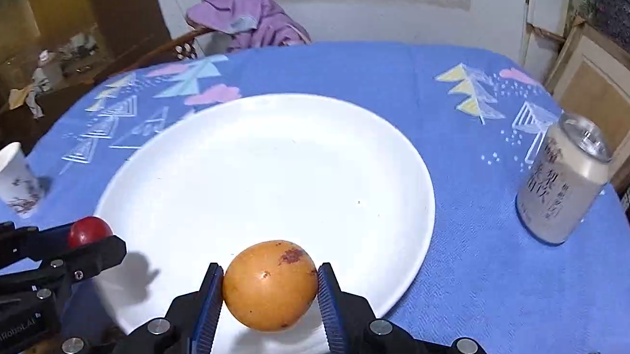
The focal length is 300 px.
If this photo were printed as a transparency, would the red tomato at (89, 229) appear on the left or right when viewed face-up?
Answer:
left
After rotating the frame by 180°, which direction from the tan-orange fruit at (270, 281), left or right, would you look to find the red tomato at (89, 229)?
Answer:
right
